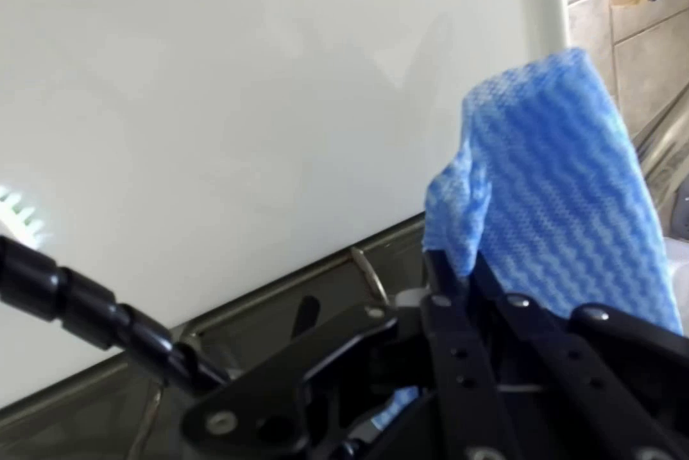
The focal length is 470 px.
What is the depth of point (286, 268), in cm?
26.2
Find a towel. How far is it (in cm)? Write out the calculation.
Pixel: (556, 191)
Opposite edges: (446, 253), (645, 183)
Apparent span = sqrt((645 - 446)^2 + (253 - 183)^2) = 211 px
Physical span: about 6.6 cm
Distance from the camera = focal length * physical span / apparent span = 470 * 6.6 / 211 = 14.7 cm
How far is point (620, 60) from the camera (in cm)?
140.4
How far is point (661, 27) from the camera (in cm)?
143.0
